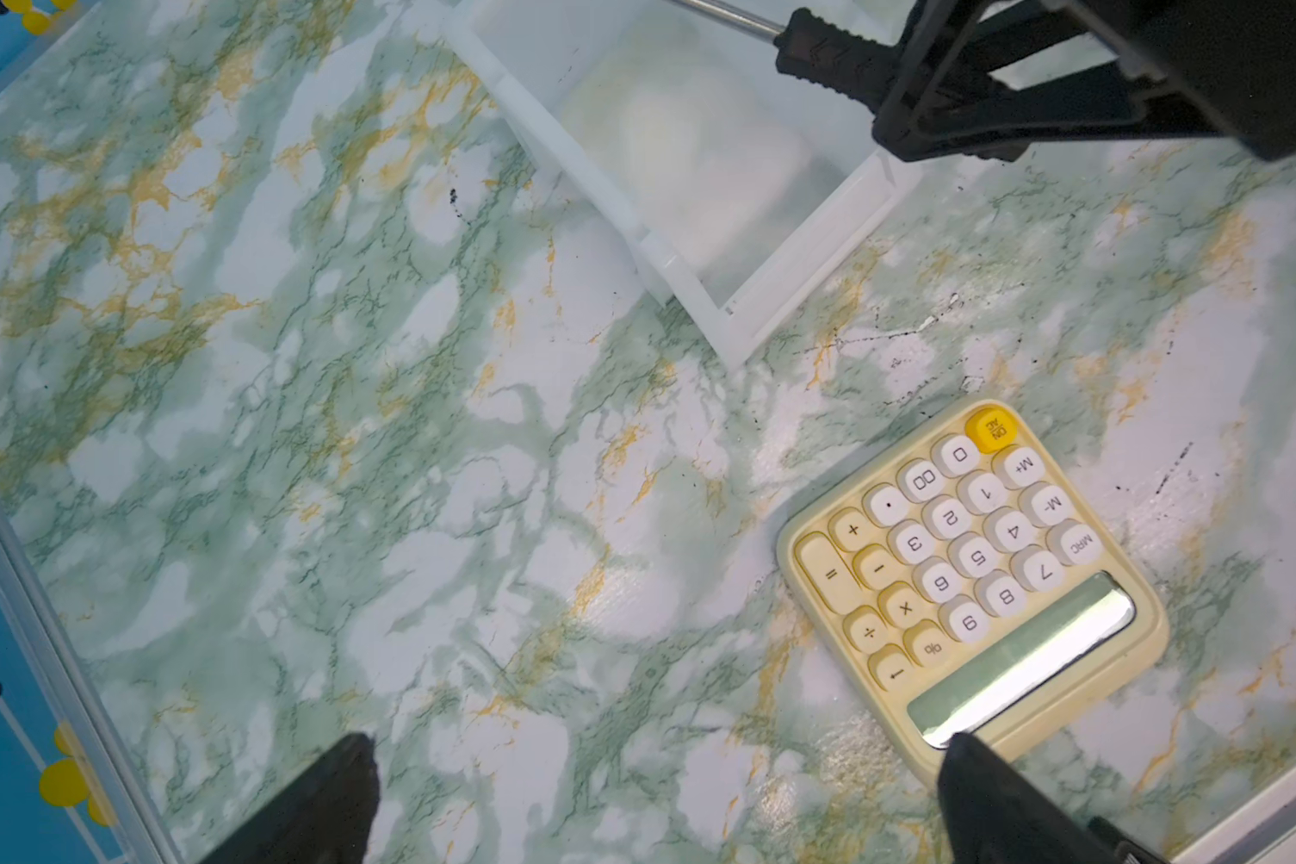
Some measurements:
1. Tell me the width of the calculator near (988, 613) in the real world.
Approximately 0.126 meters.
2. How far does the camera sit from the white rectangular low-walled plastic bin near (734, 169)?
0.305 meters or so.
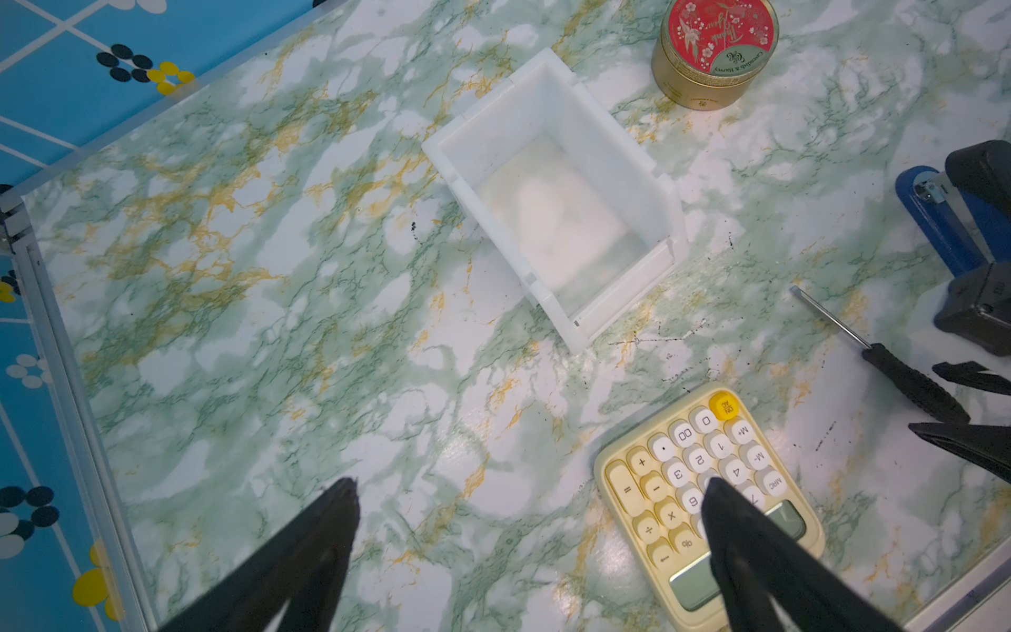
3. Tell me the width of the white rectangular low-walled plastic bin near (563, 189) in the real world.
Approximately 0.119 meters.
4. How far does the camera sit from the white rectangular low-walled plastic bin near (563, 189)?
0.329 meters or so.
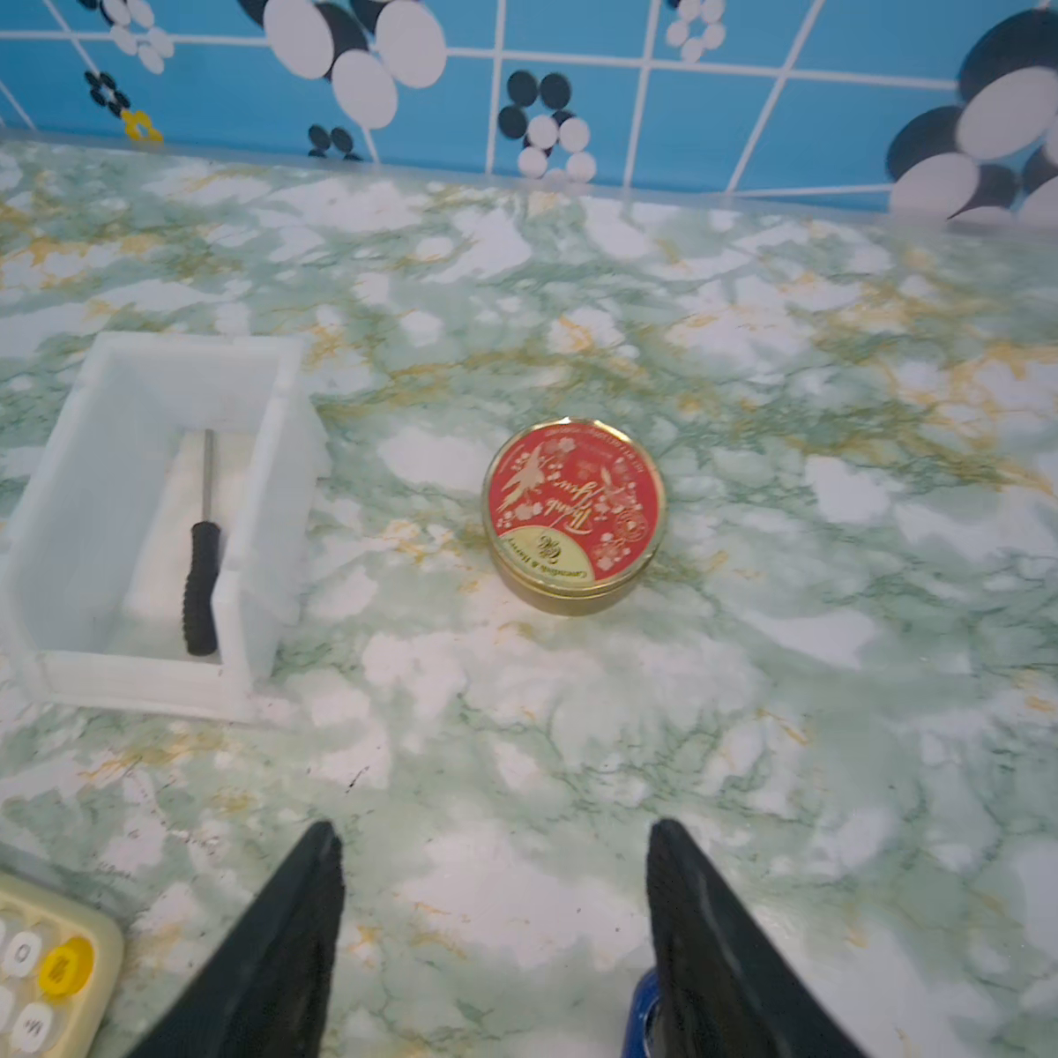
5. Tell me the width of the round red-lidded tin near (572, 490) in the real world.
Approximately 0.098 meters.
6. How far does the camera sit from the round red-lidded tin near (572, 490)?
0.324 meters or so.
